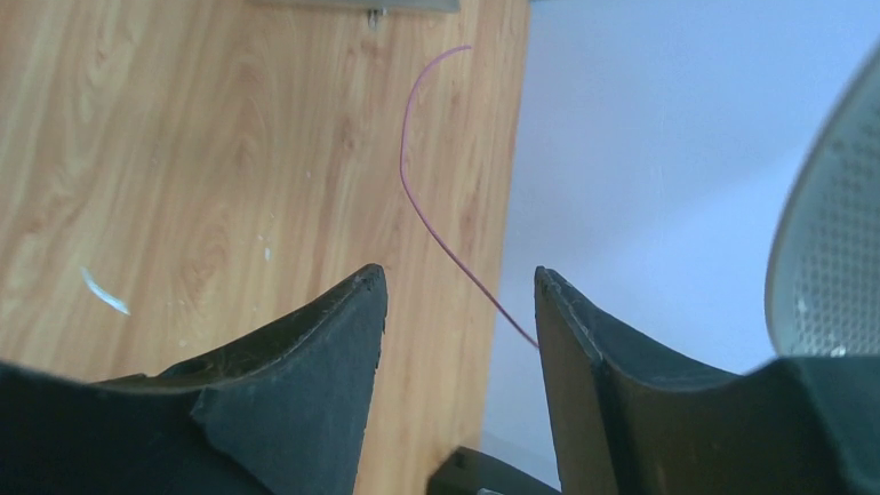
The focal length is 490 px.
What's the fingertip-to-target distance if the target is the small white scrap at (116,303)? 0.209 m
